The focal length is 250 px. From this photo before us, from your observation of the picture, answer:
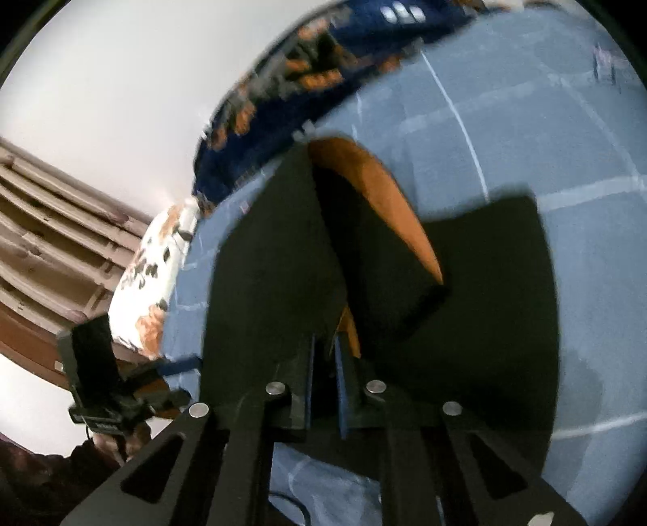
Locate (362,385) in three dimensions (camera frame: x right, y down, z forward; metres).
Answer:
(0.014, 0.039, 0.082)

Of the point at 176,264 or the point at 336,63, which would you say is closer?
the point at 336,63

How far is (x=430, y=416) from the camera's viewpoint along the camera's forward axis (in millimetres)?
64

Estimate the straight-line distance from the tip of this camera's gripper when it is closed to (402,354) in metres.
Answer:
0.045

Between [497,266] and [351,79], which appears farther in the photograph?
[351,79]

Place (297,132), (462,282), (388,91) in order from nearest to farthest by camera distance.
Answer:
1. (462,282)
2. (388,91)
3. (297,132)

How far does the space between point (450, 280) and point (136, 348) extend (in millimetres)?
965

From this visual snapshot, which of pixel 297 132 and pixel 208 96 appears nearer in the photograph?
pixel 297 132

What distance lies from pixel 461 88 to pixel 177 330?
2.209ft

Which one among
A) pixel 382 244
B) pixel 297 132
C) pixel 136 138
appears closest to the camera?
pixel 382 244

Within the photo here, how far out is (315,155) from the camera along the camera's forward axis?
19.6 centimetres

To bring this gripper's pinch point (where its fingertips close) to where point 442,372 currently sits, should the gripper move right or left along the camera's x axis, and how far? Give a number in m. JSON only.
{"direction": "right", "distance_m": 0.060}

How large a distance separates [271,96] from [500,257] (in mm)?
410

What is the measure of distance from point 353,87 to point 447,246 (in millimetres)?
325

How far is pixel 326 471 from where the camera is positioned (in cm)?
12.8

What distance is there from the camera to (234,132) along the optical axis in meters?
0.418

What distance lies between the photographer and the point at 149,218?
3.364 ft

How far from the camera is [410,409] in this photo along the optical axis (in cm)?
6.5

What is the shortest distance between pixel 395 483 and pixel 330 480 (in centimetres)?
12.1

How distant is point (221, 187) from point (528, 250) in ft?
1.964

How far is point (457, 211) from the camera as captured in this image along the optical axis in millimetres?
141

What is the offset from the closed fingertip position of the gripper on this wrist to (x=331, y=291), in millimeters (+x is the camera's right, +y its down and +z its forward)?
(5, -26, 30)

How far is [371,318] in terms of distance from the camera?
0.484ft

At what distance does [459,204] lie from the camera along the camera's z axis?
14.2 centimetres

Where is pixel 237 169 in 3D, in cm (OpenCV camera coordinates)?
(-18.0, -22.5, 48.0)

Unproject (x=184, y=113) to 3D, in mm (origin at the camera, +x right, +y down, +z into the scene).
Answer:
(-399, -465, 529)

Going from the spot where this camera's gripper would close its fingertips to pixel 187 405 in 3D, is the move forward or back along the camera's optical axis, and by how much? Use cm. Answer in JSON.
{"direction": "forward", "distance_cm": 4.5}
